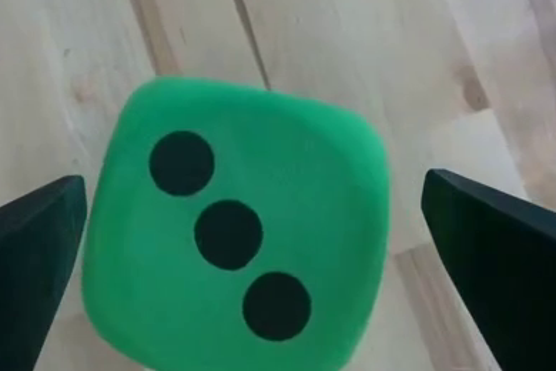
From the wrist cam's viewpoint, getting the tool on the green die means going down.
